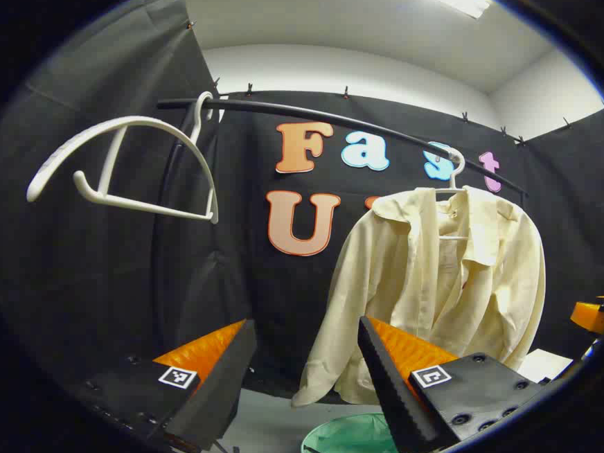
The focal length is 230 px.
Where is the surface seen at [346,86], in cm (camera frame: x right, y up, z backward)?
(26.9, 96.8, -107.7)

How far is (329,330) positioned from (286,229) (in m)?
0.713

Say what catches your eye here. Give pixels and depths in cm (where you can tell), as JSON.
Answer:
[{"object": "pale green laundry hamper", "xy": [352, 441]}, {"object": "cream shirt", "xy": [446, 280], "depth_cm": 32.5}, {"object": "empty white hanger", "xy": [127, 170]}, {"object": "black rail", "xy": [349, 122], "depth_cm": 32.8}]

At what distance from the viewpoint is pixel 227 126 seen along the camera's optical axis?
3.483ft

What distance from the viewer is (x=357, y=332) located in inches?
15.00

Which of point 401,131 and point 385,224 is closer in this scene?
point 385,224

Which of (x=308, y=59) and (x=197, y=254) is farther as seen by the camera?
(x=308, y=59)

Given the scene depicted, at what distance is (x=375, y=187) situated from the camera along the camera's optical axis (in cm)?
100.4

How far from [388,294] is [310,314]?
30.01 inches

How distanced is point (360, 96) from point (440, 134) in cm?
53.5

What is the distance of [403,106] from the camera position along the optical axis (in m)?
1.045

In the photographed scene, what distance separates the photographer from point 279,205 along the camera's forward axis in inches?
41.09

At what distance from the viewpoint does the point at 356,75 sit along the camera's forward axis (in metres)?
1.087

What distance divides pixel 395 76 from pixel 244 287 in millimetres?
1792

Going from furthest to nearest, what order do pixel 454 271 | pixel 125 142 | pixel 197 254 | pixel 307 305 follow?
pixel 307 305, pixel 197 254, pixel 125 142, pixel 454 271

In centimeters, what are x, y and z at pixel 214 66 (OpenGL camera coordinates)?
(-63.3, 128.3, -107.8)

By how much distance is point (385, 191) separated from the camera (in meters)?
0.997

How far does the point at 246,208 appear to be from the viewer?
3.582ft
